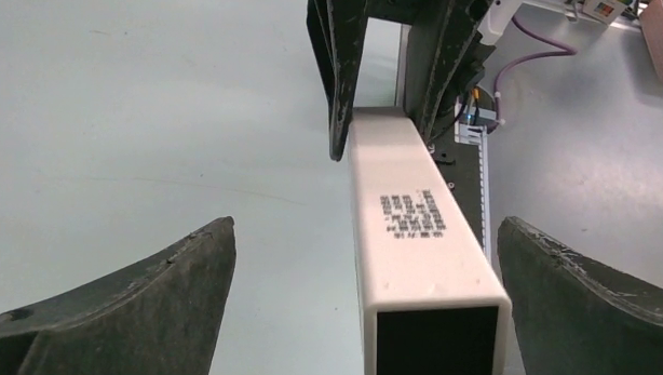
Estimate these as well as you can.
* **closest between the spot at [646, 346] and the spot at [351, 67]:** The spot at [646, 346]
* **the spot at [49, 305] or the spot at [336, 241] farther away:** The spot at [336, 241]
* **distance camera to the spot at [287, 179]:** 21.8 in
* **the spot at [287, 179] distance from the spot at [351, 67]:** 14.4 in
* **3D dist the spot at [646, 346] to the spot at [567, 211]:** 23.0 in
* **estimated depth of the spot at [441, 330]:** 3.6 in
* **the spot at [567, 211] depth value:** 23.1 in
